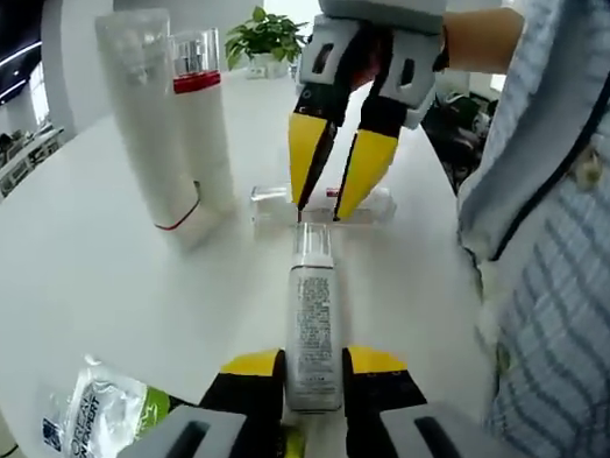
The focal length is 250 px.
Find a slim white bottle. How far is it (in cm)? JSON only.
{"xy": [313, 326], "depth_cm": 11.7}
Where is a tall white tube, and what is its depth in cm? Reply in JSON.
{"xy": [150, 117], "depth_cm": 11.0}
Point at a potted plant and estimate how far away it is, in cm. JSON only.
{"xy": [264, 37], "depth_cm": 85.2}
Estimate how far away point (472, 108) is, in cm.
128.8
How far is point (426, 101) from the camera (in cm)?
10.6
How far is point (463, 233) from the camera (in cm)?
19.7
